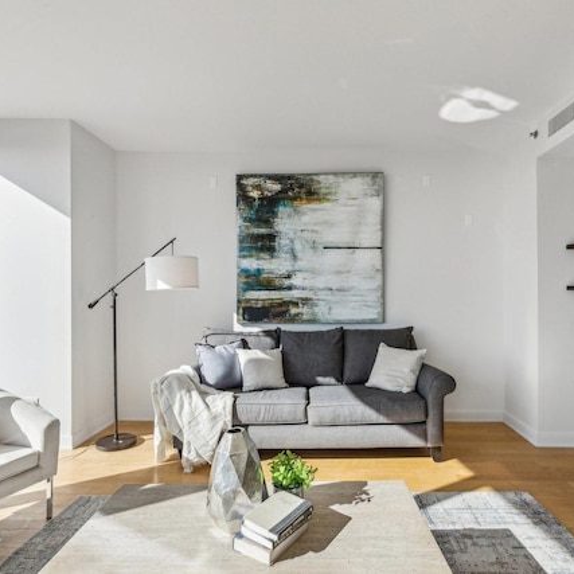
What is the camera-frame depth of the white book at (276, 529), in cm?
169.1
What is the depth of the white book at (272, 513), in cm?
175.5
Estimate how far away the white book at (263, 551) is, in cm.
167.4
